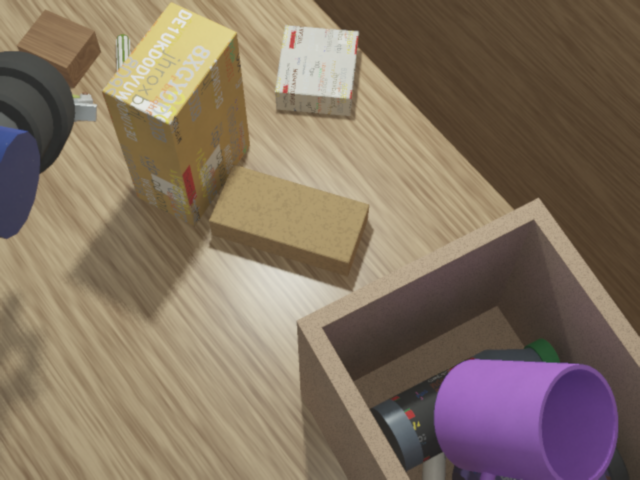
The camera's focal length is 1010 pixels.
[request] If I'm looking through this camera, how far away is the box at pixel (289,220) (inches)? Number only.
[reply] 34.8
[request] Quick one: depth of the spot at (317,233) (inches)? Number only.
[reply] 34.6
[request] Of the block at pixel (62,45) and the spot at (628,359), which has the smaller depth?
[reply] spot at (628,359)
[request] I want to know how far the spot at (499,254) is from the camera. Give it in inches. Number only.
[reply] 29.9
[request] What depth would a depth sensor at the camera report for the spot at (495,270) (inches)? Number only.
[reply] 31.0
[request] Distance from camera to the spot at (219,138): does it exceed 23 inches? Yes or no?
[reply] Yes
